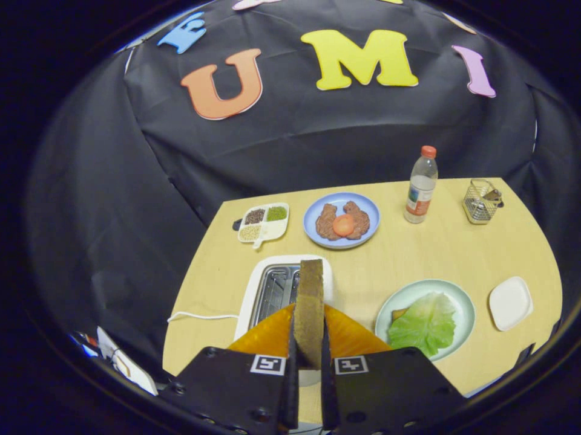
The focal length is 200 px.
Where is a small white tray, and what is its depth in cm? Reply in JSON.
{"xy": [271, 228], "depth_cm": 55.6}
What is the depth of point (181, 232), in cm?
77.3
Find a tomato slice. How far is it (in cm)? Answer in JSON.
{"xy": [344, 221], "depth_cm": 51.0}
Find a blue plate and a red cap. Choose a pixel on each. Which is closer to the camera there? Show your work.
Blue plate: pixel (338, 198), depth ≈ 59.9 cm
Red cap: pixel (426, 151), depth ≈ 33.4 cm
Depths: 33.4 < 59.9
Answer: red cap
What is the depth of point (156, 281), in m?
0.628
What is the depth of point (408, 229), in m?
0.479
